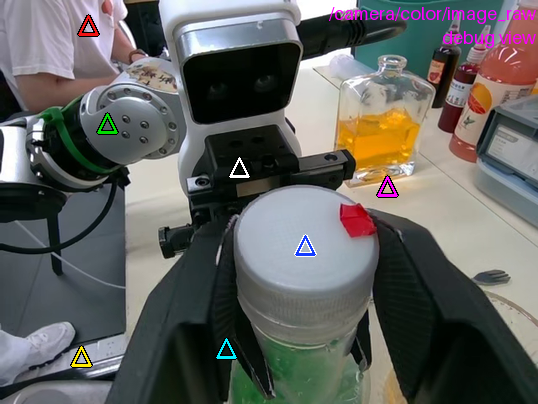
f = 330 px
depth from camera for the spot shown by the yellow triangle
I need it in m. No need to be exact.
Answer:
approx. 0.97 metres
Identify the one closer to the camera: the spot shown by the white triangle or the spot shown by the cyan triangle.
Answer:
the spot shown by the cyan triangle
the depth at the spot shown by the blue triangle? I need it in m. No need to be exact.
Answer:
approx. 0.08 metres
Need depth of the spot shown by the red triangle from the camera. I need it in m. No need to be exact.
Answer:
approx. 0.90 metres
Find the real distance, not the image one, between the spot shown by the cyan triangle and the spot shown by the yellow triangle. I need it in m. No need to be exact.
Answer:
approx. 1.14 metres
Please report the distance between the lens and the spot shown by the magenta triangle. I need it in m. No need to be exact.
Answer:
approx. 0.41 metres
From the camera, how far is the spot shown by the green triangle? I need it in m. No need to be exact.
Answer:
approx. 0.21 metres
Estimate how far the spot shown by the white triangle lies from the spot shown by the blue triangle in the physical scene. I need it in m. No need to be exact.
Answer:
approx. 0.06 metres
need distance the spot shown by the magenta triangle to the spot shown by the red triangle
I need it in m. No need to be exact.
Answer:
approx. 0.94 metres
